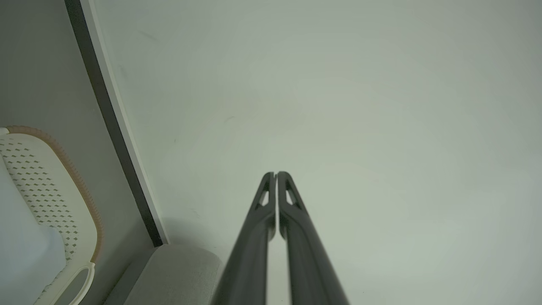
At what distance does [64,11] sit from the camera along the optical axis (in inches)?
17.80

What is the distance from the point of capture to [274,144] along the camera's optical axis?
24.63 inches

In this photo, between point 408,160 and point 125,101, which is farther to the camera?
point 408,160

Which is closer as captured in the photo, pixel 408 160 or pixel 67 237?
pixel 67 237

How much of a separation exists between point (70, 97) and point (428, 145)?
3.226 feet

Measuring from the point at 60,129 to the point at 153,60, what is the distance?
0.898ft

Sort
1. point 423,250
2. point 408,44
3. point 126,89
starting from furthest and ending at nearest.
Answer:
1. point 423,250
2. point 126,89
3. point 408,44

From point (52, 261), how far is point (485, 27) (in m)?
1.07

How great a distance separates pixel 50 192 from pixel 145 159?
0.30 m

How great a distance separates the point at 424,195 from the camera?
69.7cm

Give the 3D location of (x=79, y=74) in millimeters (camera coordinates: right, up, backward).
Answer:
(-489, 222, -506)

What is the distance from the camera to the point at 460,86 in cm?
52.4

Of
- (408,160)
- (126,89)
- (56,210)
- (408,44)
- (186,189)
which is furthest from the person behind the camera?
(186,189)

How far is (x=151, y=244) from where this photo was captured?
83.3 cm

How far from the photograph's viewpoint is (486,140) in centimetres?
58.6

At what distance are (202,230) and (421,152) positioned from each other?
0.81 m

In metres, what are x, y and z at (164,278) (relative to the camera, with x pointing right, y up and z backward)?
(-0.314, -0.345, -0.595)

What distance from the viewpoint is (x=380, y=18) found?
46.7 cm

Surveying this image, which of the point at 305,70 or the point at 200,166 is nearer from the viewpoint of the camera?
the point at 305,70

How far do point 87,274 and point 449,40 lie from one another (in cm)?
94.0

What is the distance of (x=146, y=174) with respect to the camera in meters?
0.69

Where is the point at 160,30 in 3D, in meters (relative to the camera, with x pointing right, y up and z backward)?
(-0.265, 0.315, -0.483)

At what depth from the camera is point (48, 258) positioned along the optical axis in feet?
1.22
